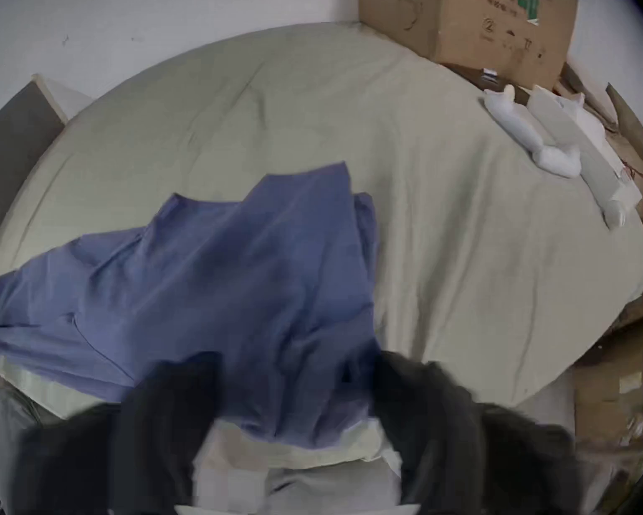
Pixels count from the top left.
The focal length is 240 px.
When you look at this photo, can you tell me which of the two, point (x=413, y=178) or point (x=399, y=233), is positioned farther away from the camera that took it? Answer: Point (x=413, y=178).
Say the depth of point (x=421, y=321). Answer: 15.0 centimeters.
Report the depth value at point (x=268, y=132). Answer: 24.7 centimeters.
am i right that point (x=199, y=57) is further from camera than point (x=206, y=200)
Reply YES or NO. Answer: YES.
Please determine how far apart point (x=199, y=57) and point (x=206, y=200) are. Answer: 70.8 centimeters.
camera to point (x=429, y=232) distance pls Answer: 18.0 centimeters.
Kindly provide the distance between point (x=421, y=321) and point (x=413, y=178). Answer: 13.3 centimeters.
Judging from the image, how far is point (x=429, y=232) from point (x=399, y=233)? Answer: 2.6 centimeters.
